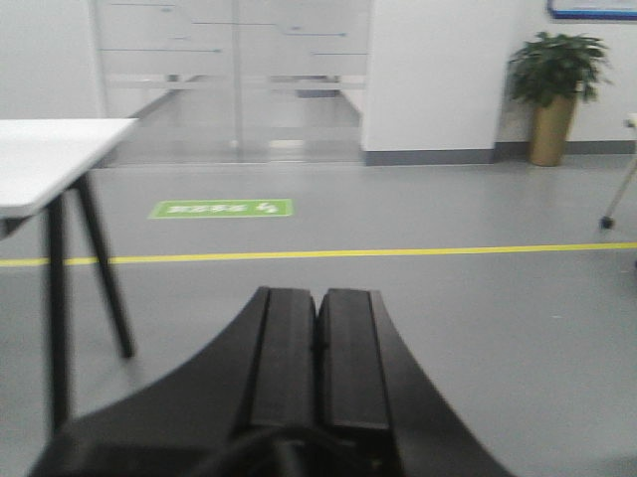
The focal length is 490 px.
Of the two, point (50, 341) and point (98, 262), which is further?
point (98, 262)

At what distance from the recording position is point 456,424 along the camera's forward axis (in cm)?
7.9

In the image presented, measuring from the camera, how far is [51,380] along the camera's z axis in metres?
1.036

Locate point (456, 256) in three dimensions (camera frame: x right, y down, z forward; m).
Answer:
(0.686, 0.181, 2.262)

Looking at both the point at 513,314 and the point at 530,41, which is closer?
the point at 513,314

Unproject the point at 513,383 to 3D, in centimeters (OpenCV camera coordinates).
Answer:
(61.0, 49.1, 146.9)

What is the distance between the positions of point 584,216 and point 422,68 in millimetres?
1420

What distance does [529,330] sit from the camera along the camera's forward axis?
1728mm

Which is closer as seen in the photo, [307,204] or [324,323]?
[324,323]

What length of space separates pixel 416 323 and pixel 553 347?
442mm

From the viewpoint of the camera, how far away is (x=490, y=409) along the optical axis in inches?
53.70

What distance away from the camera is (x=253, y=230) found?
253.1 cm

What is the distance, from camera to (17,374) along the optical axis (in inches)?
58.31

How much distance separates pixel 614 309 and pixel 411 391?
2127 mm

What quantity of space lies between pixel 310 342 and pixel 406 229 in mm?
2501

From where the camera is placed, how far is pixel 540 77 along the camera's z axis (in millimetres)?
3393

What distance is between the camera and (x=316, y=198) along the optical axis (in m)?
3.008

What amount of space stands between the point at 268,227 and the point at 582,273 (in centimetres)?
145.9

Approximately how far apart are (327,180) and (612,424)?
2288 mm

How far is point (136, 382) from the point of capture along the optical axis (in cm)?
144.5

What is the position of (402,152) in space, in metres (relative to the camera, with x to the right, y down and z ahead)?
(0.698, -0.472, 3.582)

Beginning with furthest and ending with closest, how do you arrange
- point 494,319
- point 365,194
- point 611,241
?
1. point 365,194
2. point 611,241
3. point 494,319

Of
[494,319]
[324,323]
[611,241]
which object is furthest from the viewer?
[611,241]
